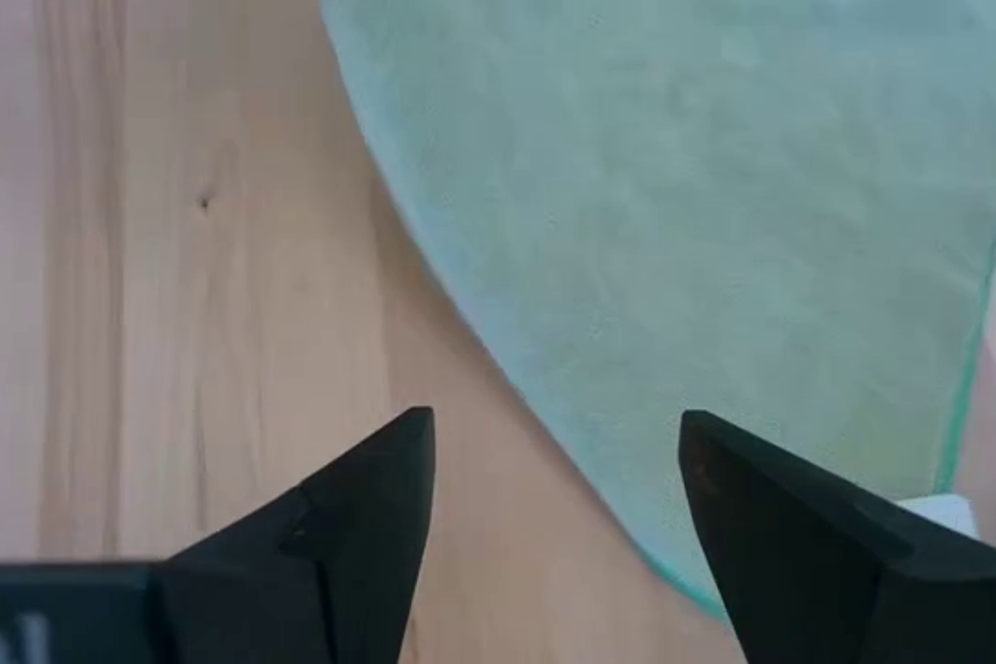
> Side offset from my fingertips to the green towel near (x=701, y=177)? (Unit: meters) Return JSON. Positive means left.
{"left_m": -0.076}
> how much further forward from the jaw tips to the green towel near (x=701, y=177)
(Unit: meters) Return JSON.
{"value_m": 0.193}
> In this camera frame, is the green towel near (x=701, y=177) above or below where the gripper is pointing, i.e. should it move up or down? Return JSON.
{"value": "up"}
